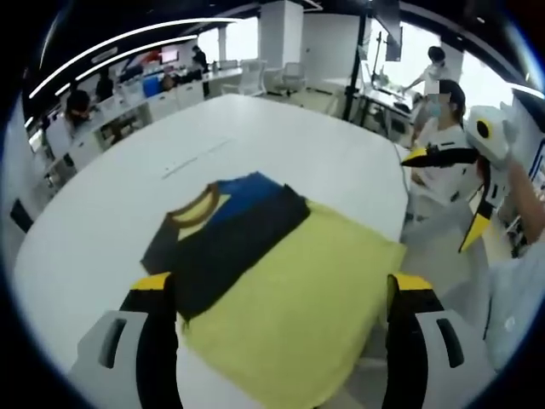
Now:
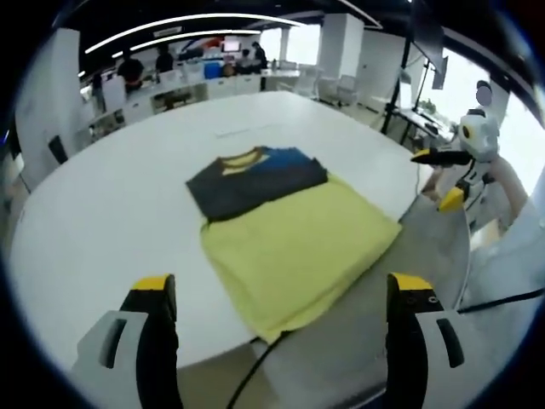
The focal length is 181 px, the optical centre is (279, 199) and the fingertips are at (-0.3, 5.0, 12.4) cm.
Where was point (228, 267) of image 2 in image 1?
[232, 369]
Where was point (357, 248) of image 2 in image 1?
[366, 293]
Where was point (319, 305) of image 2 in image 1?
[342, 370]
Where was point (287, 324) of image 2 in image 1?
[316, 399]
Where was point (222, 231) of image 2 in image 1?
[206, 328]
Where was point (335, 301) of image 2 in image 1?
[357, 361]
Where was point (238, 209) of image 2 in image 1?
[214, 292]
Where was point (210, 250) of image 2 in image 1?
[203, 353]
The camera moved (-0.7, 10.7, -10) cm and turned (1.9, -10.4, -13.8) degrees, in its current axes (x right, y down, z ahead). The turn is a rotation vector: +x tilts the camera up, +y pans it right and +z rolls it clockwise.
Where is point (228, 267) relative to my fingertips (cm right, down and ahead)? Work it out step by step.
Same point in image 1: (232, 369)
Lens distortion: too large to triangulate
Depth by eye: about 26.2 cm
Right of the camera: about -8.0 cm
Down from the camera: about 10.8 cm
Offset = (right, down, depth) - fingertips = (-8.0, 10.8, 26.2) - (-0.3, 5.0, 12.4) = (-7.7, 5.8, 13.8) cm
Between the fingers? no
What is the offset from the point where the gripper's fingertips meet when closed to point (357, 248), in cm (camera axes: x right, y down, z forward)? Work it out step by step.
Same point in image 1: (366, 293)
Lens distortion: too large to triangulate
Depth by eye: about 30.7 cm
Right of the camera: about 14.4 cm
Down from the camera: about 9.1 cm
Offset = (right, down, depth) - fingertips = (14.4, 9.1, 30.7) - (-0.3, 5.0, 12.4) = (14.7, 4.1, 18.3) cm
Between the fingers? no
